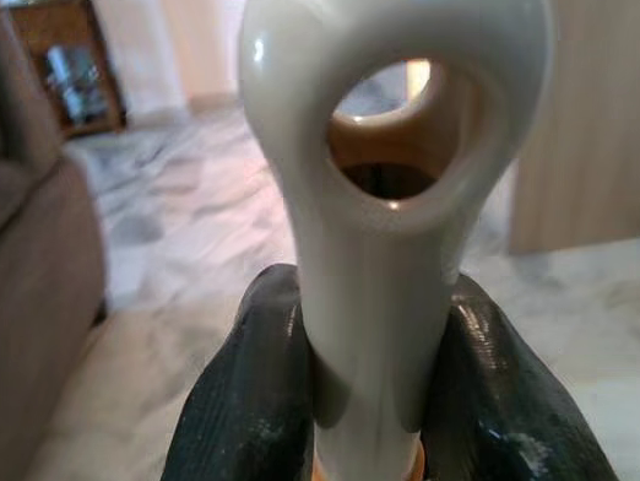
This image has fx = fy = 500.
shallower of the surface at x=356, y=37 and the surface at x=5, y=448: the surface at x=356, y=37
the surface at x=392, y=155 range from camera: 64 millimetres
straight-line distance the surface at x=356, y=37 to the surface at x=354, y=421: 56 millimetres
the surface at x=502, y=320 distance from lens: 77 millimetres
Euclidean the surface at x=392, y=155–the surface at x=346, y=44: 15 millimetres
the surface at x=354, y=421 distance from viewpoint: 79 millimetres
